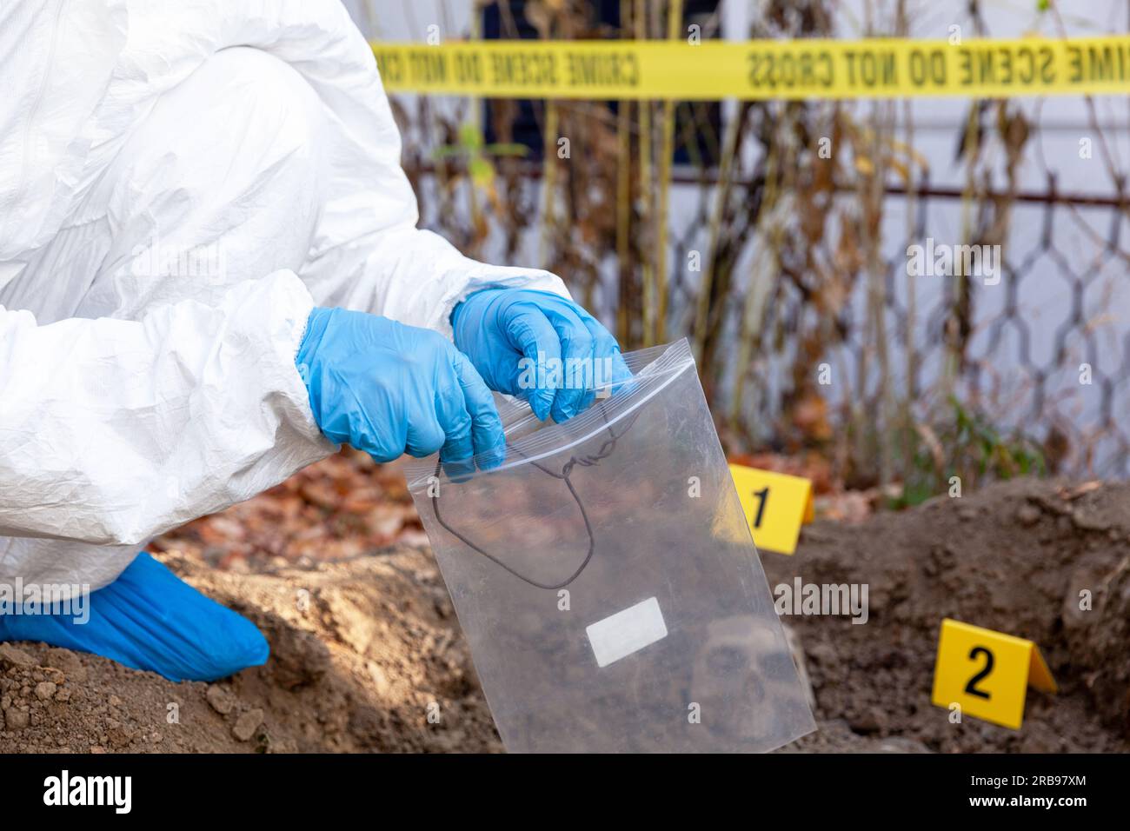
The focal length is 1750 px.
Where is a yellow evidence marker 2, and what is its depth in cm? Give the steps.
Position in the image: (987, 673)
Edge pixels: (938, 654), (1053, 692)
Size in the image = √((1053 − 938)² + (692 − 654)²) = 121 px
Physical size ≈ 10.4 cm
Distance = focal length × physical size ÷ size in the image = 1750 × 10.4 ÷ 121 = 150.4 cm
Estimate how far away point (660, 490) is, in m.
1.248
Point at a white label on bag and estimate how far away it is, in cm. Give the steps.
Position in the image: (626, 632)
Edge pixels: (592, 650), (662, 613)
Size in the image = √((662 − 592)² + (650 − 613)²) = 79 px
Physical size ≈ 5.7 cm
Distance = focal length × physical size ÷ size in the image = 1750 × 5.7 ÷ 79 = 126.3 cm
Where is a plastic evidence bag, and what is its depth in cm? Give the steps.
Position in the image: (616, 578)
Edge pixels: (521, 402), (704, 751)
Size in the image = √((704 − 521)² + (751 − 402)²) = 394 px
Physical size ≈ 28.3 cm
Distance = focal length × physical size ÷ size in the image = 1750 × 28.3 ÷ 394 = 125.7 cm
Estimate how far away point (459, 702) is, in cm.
152.5
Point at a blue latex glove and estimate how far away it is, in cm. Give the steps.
Position in the image: (396, 389)
Edge pixels: (302, 342), (503, 443)
Size in the image = √((503 − 302)² + (443 − 342)²) = 225 px
Physical size ≈ 14.7 cm
Distance = focal length × physical size ÷ size in the image = 1750 × 14.7 ÷ 225 = 114.3 cm
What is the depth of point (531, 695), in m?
1.268
